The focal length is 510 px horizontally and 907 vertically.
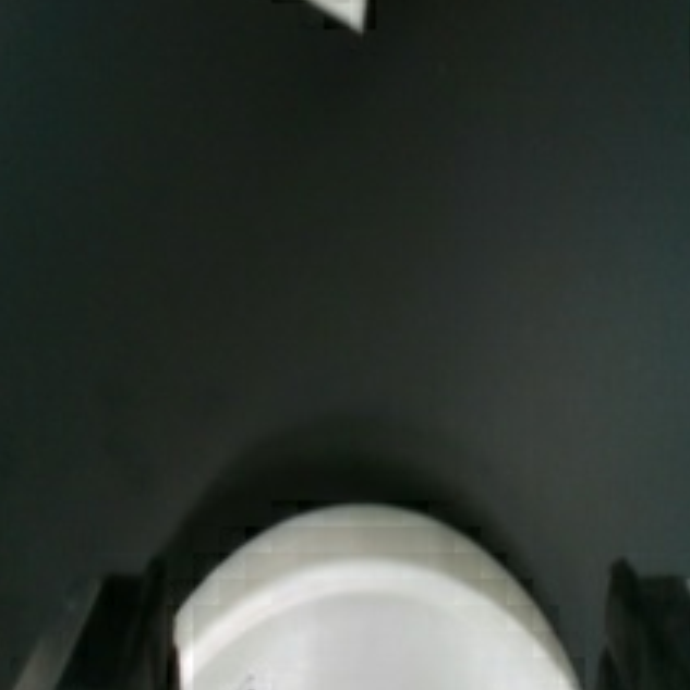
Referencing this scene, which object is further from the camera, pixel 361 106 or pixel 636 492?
pixel 636 492

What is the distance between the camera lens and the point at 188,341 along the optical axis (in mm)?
168

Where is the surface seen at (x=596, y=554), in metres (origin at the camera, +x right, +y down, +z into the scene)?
(0.090, 0.042, 0.183)

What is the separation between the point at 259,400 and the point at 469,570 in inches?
3.01

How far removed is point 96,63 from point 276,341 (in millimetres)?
69

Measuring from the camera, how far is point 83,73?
152 millimetres

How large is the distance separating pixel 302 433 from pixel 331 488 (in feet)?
0.05

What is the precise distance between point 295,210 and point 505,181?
2.54 inches

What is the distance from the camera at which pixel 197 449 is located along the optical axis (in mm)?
175

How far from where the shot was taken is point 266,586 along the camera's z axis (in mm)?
168

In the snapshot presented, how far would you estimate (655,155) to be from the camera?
156 mm

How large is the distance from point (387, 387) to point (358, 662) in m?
0.06

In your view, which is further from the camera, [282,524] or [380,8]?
[282,524]

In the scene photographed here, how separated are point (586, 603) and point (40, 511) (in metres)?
0.19

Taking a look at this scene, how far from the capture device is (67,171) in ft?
0.52

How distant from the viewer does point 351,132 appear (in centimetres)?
15.5

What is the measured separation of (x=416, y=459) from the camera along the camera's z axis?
0.578 feet

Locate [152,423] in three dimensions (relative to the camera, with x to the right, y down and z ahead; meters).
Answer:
(-0.064, 0.015, 0.173)

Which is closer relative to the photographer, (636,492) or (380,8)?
(380,8)

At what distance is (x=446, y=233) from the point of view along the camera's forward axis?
0.16 m

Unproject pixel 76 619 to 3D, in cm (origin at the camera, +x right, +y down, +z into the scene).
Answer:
(-3.7, 2.1, 7.3)
